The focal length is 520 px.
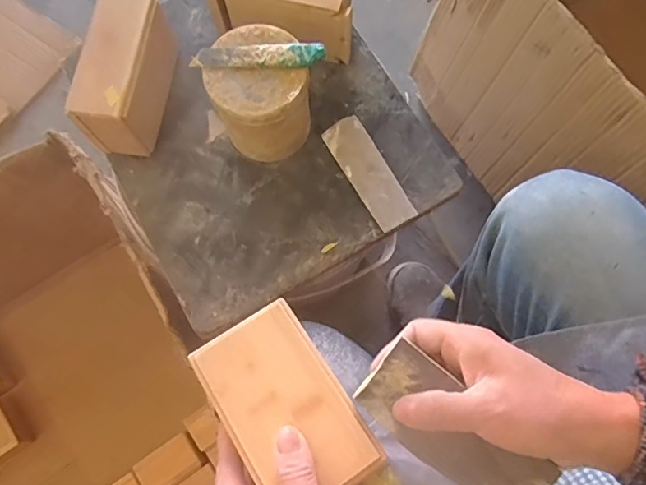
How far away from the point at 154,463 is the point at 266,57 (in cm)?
53.0

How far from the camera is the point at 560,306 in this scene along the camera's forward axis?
1.309 feet

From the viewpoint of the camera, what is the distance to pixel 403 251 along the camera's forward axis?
0.849m

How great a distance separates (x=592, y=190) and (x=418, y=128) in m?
0.166

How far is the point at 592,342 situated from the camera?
38.3cm

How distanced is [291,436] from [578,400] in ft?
0.536

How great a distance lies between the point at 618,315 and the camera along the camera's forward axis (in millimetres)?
378

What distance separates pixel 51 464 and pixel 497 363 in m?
0.761

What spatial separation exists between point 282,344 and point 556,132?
43.0 cm

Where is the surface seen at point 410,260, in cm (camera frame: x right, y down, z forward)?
(14.1, 3.0, 84.2)

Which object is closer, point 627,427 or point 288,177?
point 627,427

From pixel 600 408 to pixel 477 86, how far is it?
19.05 inches

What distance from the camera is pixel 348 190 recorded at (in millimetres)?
480

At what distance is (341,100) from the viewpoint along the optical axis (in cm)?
50.5

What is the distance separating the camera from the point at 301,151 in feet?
1.600

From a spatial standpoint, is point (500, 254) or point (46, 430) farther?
point (46, 430)

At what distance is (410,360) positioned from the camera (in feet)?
1.052

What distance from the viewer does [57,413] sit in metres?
0.771

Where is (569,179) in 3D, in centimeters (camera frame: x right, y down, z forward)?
(20.0, -5.1, 42.1)

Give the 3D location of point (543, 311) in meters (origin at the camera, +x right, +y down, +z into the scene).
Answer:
(0.174, 0.054, 0.410)

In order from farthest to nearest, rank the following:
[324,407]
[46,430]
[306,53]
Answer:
[46,430], [306,53], [324,407]

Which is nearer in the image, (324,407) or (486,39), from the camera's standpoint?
(324,407)

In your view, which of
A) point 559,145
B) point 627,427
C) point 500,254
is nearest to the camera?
point 627,427
